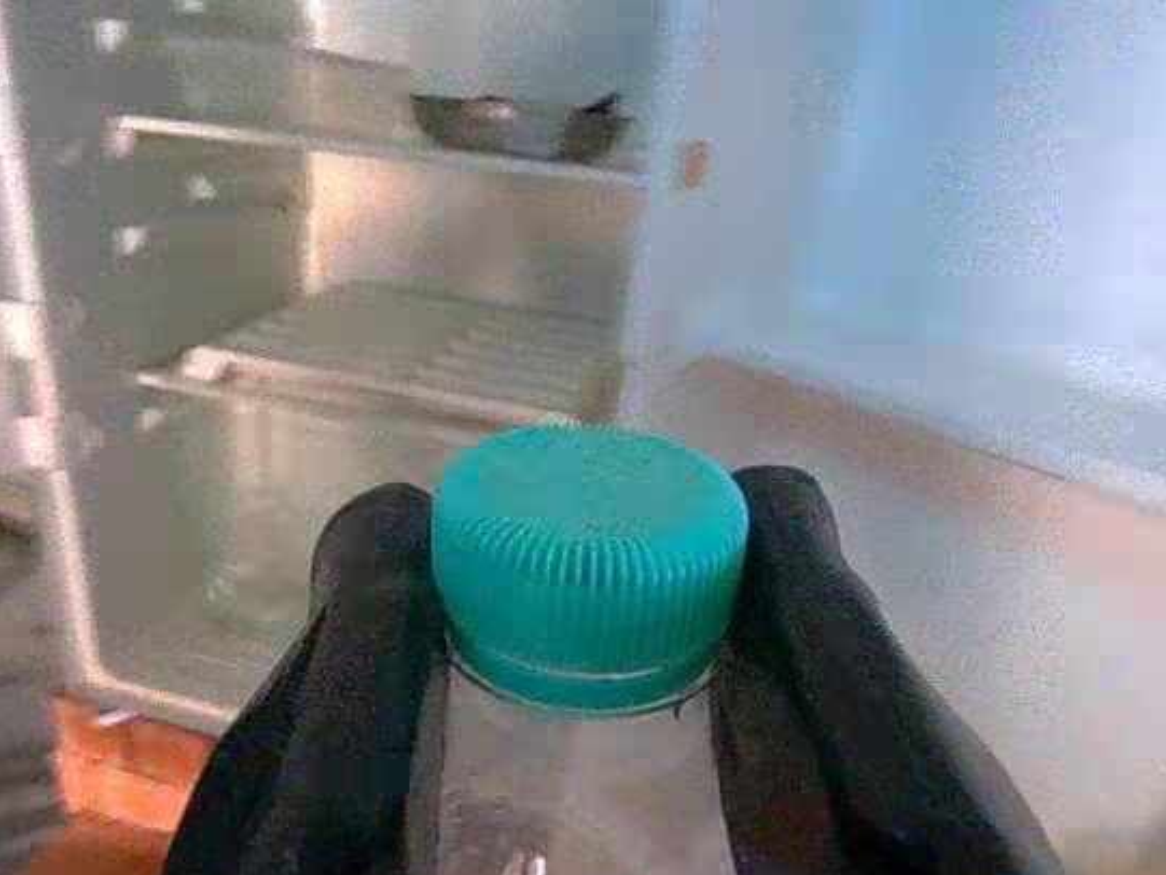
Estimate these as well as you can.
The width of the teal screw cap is 0.027 meters.
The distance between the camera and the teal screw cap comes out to 0.070 meters.
